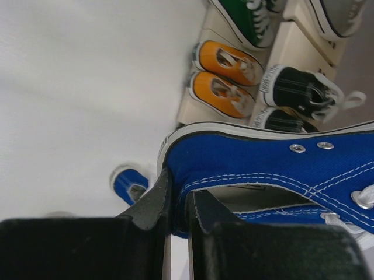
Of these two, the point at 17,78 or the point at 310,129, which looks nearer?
the point at 17,78

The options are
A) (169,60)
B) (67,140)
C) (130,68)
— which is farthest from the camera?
(169,60)

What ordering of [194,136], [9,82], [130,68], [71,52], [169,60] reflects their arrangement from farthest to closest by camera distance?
[169,60] > [130,68] > [71,52] > [9,82] > [194,136]

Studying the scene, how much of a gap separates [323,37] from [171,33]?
1.017 feet

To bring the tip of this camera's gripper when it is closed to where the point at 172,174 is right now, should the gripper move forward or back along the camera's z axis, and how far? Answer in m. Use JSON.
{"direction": "back", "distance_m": 0.023}

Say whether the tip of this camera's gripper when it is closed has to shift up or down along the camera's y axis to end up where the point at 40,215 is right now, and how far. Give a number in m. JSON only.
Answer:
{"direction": "down", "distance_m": 0.120}

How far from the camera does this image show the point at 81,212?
48.1 cm

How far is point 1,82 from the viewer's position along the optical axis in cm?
34.6

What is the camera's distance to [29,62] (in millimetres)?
360

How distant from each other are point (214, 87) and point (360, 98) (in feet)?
0.874

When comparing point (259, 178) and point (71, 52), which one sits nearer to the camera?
point (259, 178)

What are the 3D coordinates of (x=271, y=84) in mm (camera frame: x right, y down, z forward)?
(125, -86, 338)

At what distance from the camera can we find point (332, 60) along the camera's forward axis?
0.509 meters

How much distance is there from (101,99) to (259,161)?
1.295 feet

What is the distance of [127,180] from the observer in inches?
18.35

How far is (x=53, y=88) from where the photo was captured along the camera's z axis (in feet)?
1.278

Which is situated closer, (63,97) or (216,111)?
(63,97)

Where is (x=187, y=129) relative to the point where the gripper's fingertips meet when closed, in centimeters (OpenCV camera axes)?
(0.4, -2.8, 0.1)

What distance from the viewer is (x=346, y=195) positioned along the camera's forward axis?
0.347 feet

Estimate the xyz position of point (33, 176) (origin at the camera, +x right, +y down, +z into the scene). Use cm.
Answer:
(-27.6, 6.2, 40.6)

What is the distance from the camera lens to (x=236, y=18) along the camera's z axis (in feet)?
1.720

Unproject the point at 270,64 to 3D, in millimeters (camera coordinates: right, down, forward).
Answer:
(144, -134, 392)

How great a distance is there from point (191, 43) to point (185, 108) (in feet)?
0.507

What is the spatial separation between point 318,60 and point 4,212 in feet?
2.173

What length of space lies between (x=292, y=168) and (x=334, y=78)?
549 millimetres

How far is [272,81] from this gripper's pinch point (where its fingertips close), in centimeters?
25.3

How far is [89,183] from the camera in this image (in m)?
0.476
